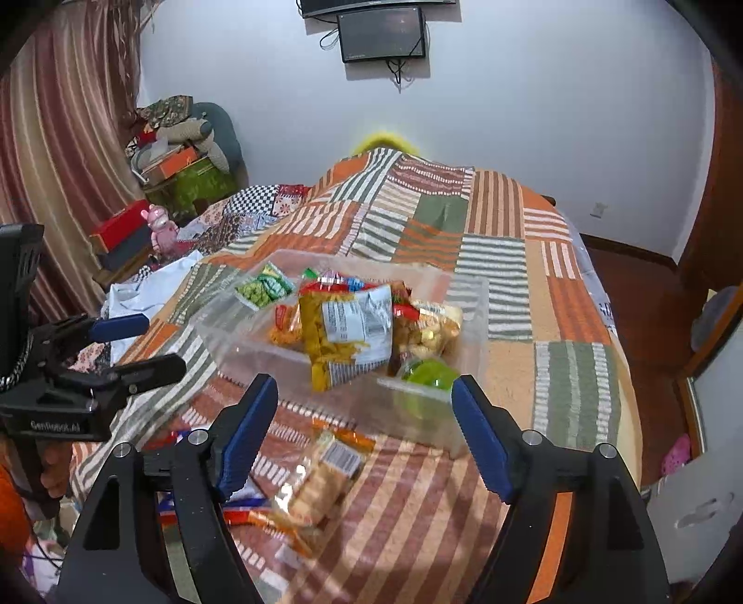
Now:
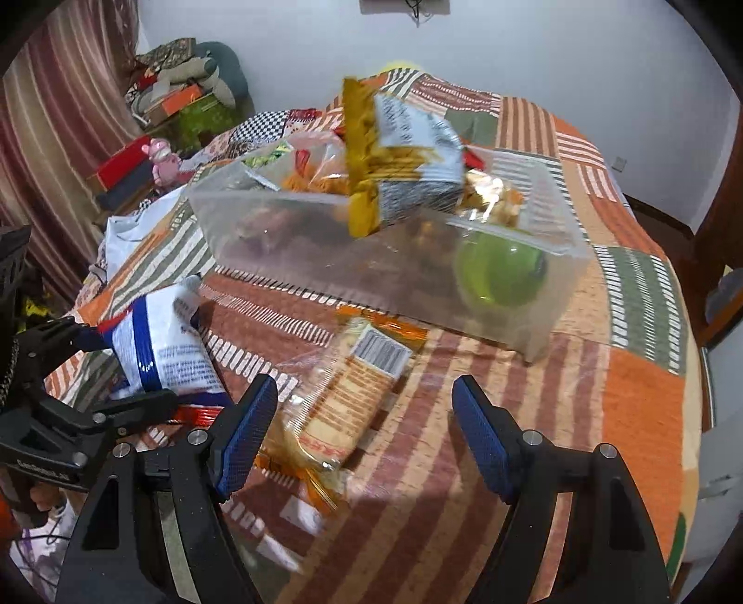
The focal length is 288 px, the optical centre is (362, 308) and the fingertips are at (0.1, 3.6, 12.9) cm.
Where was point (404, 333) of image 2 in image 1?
[359, 440]
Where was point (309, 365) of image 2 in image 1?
[293, 461]
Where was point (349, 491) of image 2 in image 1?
[319, 542]
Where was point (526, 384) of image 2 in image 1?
[450, 474]
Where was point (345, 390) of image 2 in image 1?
[317, 482]
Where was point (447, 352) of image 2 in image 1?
[391, 452]
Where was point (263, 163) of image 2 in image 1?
[252, 292]
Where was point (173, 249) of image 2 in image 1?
[181, 348]
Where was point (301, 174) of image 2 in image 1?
[280, 329]
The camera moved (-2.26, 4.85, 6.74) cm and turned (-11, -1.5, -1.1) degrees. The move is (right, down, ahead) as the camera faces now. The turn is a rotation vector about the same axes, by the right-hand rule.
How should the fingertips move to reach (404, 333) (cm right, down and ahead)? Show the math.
Match in image 1: (359, 440)
Lens distortion: too large to triangulate
Estimated depth ≈ 15.3 cm
Right of the camera = (x - centre x) × depth / focal length = (404 - 362) × 15.3 / 288 = 2.2 cm
Down from the camera = (y - centre y) × depth / focal length = (333 - 308) × 15.3 / 288 = 1.3 cm
Offset = (right, down, depth) - fingertips = (2.2, 1.3, 15.3) - (0.1, 3.6, 12.9) = (2.1, -2.3, 2.4) cm
Between the fingers? no
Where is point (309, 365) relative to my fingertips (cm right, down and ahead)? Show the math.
Match in image 1: (293, 461)
Lens distortion: too large to triangulate
Estimated depth ≈ 15.9 cm
Right of the camera = (x - centre x) × depth / focal length = (309 - 362) × 15.9 / 288 = -2.9 cm
Down from the camera = (y - centre y) × depth / focal length = (365 - 308) × 15.9 / 288 = 3.1 cm
Offset = (right, down, depth) - fingertips = (-2.9, 3.1, 15.9) - (0.1, 3.6, 12.9) = (-3.0, -0.5, 3.0) cm
Between the fingers? no
